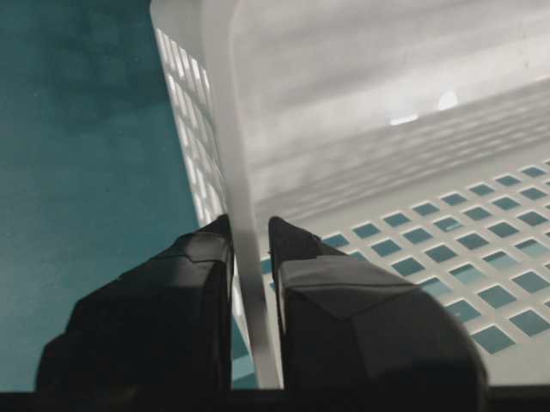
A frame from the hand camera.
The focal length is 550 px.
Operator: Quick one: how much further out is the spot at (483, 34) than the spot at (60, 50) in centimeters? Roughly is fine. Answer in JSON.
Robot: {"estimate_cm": 6}
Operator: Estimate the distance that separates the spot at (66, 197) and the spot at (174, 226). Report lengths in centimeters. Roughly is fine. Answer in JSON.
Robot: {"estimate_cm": 4}
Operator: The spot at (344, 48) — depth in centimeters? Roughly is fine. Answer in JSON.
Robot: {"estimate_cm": 21}
